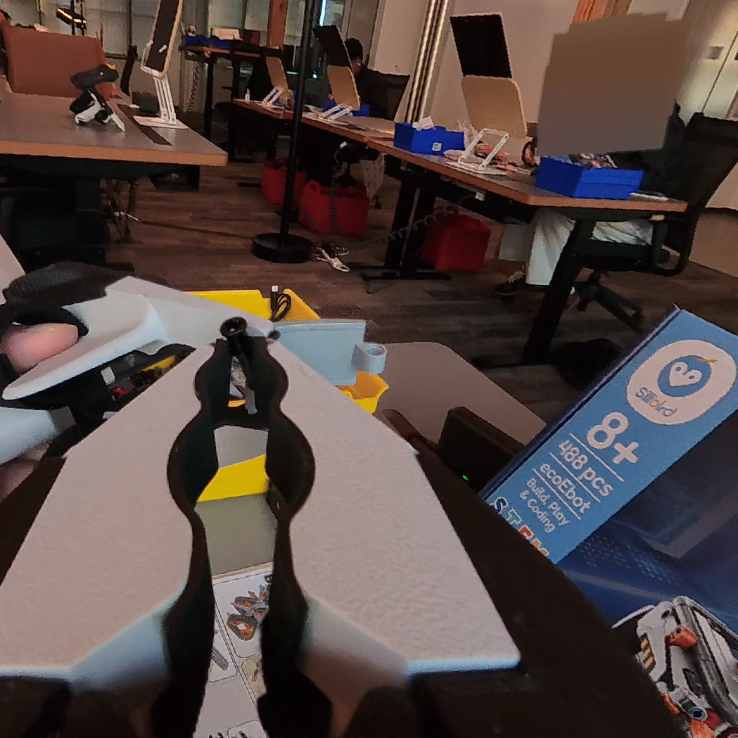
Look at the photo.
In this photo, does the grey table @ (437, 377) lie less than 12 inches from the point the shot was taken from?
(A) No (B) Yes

(A) No

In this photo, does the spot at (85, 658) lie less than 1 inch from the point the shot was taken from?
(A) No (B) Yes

(A) No

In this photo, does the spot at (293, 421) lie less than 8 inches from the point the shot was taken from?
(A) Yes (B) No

(A) Yes

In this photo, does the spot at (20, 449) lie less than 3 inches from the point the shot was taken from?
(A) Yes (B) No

(B) No

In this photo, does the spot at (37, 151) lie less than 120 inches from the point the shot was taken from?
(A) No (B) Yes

(B) Yes

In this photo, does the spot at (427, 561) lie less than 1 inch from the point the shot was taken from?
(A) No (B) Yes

(A) No

